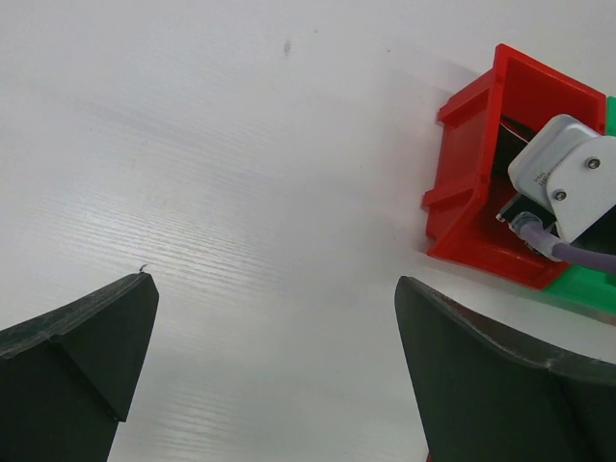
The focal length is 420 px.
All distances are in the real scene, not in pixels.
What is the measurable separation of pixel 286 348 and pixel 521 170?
20.9cm

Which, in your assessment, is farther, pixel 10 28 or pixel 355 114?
pixel 355 114

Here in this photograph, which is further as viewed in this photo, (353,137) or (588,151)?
(353,137)

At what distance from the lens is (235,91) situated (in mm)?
353

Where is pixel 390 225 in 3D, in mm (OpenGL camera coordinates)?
(74, 5, -381)

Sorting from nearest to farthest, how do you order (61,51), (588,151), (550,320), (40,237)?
(588,151)
(40,237)
(61,51)
(550,320)

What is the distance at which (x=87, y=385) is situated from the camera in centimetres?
9.8

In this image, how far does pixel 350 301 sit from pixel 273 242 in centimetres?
8.3

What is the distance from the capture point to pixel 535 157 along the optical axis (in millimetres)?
224

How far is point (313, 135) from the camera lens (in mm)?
370

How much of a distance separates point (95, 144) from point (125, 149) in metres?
0.022

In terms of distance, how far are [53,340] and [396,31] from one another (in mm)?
426

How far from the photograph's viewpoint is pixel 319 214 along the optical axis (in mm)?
360

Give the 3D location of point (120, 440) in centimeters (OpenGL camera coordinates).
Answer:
(-13.1, -14.6, -28.2)

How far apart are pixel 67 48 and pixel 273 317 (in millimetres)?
263

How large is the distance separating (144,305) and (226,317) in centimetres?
19.0

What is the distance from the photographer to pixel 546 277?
37.8 cm

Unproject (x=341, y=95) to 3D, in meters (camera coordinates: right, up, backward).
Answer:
(0.030, 0.124, -0.387)

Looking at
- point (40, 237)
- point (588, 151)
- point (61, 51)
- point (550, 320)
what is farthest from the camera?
point (550, 320)

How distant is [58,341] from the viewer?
0.085m

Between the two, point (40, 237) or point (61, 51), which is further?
point (61, 51)

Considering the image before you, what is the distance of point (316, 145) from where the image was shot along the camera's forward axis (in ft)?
1.213

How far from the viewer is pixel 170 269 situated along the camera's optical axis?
312 mm
